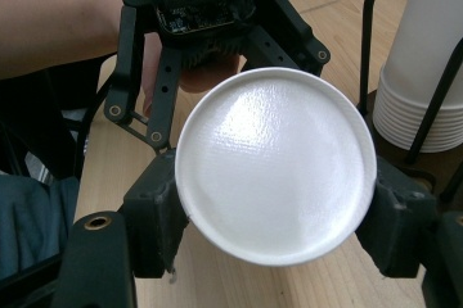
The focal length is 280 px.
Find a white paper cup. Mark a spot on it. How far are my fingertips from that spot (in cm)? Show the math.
Where the fingertips would meet: at (264, 170), depth: about 11.2 cm
White paper cup: at (275, 161), depth: about 8.0 cm
Forward = object depth - fingertip depth = 8.0 - 11.2 = -3.2 cm
Right of the fingertips: about 0.1 cm
Down from the fingertips: about -0.4 cm
Distance = sqrt(forward^2 + right^2 + down^2) = sqrt((-3.2)^2 + 0.1^2 + (-0.4)^2) = 3.2 cm
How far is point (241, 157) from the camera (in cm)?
8.0
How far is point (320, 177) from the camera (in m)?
0.079
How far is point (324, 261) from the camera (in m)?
0.203
